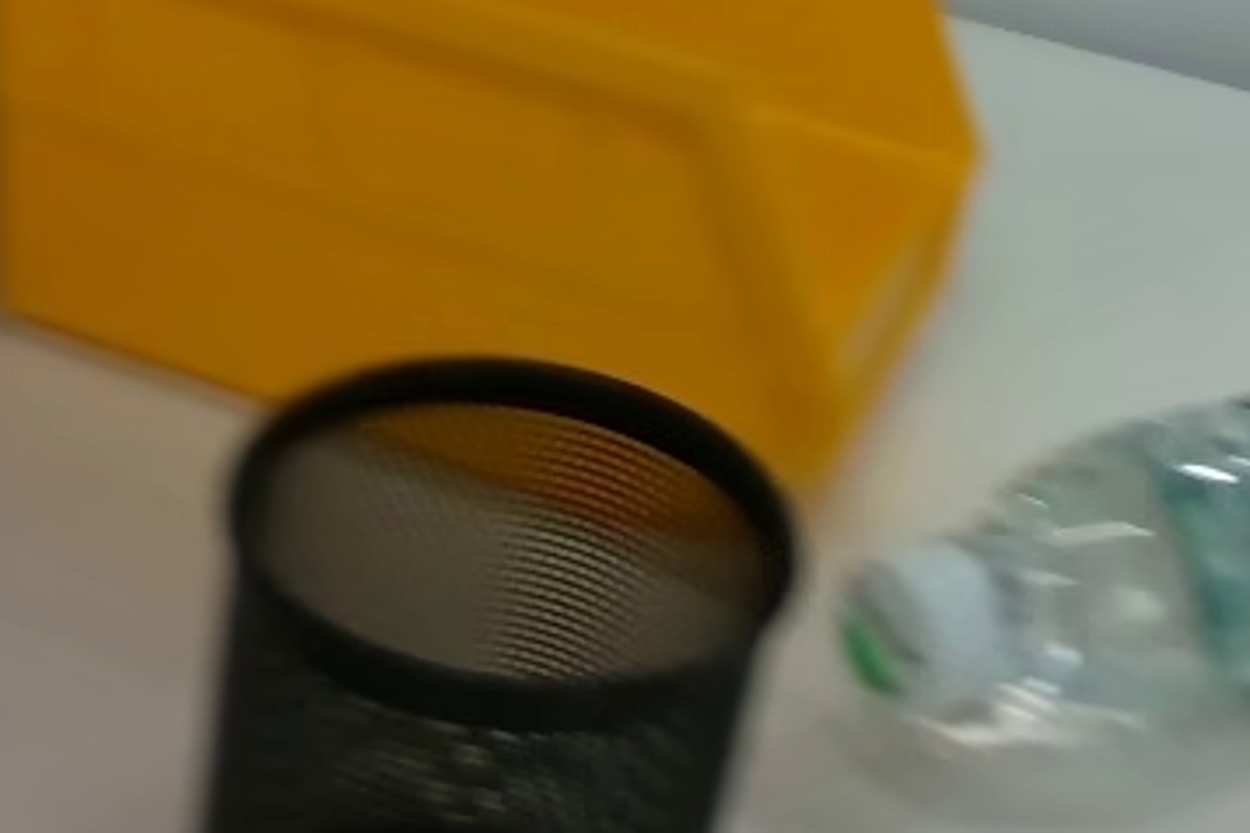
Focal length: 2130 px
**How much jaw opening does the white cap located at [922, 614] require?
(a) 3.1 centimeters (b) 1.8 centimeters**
a

